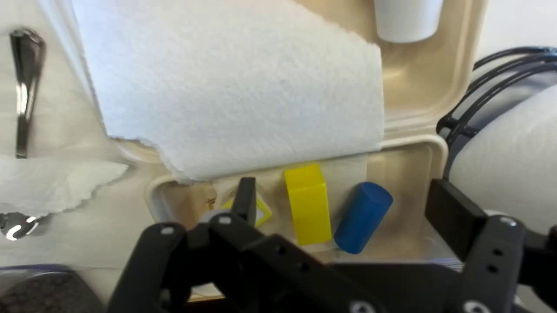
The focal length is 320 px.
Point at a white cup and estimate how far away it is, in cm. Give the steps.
Location: (407, 19)
Opposite edges: (376, 21), (438, 21)
Size in pixels = 438 - 376 = 62 px
True size ~ 3.6 cm
Distance = focal length * true size / size in pixels = 320 * 3.6 / 62 = 18.6 cm
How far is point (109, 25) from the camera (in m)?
0.183
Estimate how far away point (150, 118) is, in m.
0.206
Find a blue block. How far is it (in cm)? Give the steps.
Location: (363, 217)
Opposite edges: (340, 248), (379, 185)
Size in pixels = sqrt((379 - 340)**2 + (248 - 185)**2) = 74 px
True size ~ 6.6 cm
Distance = focal length * true size / size in pixels = 320 * 6.6 / 74 = 28.5 cm
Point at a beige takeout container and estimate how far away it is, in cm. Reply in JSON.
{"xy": [429, 141], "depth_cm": 23.0}
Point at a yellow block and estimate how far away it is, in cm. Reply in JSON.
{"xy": [309, 208], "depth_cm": 25.0}
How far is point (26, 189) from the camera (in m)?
0.256
